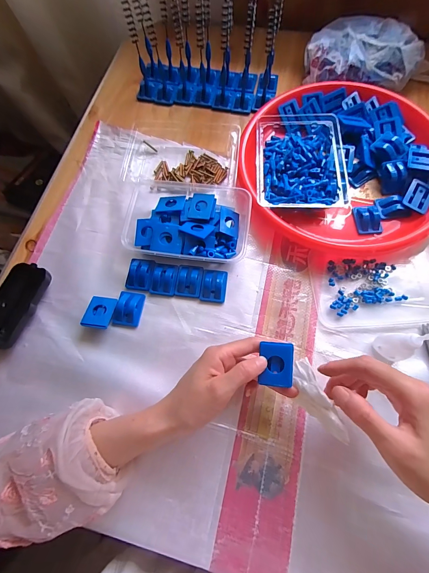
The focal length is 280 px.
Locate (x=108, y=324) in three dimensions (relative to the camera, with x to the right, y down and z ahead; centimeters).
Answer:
(-13.4, 4.9, 35.8)

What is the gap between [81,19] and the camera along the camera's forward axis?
2.149 ft

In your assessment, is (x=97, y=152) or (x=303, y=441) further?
(x=97, y=152)

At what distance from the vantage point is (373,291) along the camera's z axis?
1.199 feet

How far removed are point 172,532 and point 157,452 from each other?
3.09 inches

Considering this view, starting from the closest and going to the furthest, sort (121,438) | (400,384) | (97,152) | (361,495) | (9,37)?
1. (400,384)
2. (121,438)
3. (361,495)
4. (97,152)
5. (9,37)

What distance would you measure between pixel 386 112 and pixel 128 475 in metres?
0.600

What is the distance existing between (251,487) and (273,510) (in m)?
0.030

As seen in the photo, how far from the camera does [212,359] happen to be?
28.6 cm

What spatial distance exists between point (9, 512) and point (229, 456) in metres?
0.210

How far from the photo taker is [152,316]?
1.245ft

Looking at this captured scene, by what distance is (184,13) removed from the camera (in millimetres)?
441

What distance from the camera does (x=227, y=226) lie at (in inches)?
15.61

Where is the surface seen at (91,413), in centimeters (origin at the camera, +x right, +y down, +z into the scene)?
(-12.7, 13.1, 29.3)

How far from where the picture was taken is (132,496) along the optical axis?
0.298 metres

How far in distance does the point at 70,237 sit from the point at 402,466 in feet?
1.516

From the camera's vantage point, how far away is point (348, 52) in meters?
0.459

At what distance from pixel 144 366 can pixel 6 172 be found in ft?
3.054

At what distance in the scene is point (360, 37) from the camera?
1.523ft

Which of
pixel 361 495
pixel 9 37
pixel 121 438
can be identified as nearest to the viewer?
pixel 121 438

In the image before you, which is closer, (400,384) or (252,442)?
(400,384)

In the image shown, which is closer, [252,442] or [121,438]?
[121,438]

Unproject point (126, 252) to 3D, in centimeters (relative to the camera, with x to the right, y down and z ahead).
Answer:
(-12.5, -4.8, 40.3)
